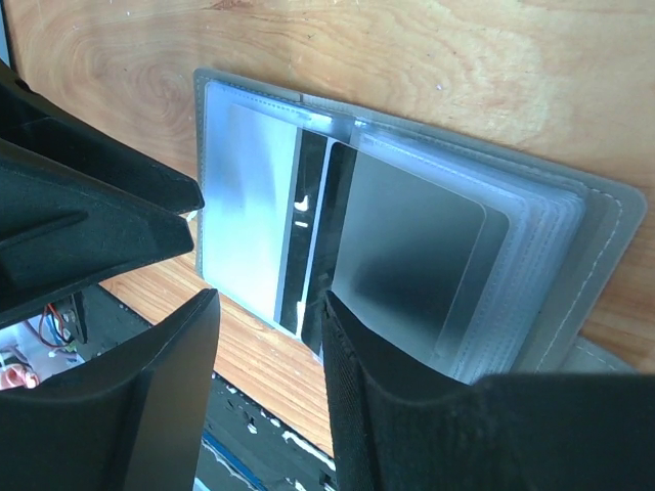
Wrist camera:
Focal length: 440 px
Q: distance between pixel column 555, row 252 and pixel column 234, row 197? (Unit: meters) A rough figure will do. Approx. 0.12 m
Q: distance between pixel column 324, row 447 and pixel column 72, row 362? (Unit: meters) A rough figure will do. Approx. 0.42 m
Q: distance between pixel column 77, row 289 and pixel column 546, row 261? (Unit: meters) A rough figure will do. Approx. 0.14 m
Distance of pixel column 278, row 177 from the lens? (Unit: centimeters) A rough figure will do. Approx. 16 cm
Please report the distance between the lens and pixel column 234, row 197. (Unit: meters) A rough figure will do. Approx. 0.18 m
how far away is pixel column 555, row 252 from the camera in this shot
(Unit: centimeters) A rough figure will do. Approx. 11 cm
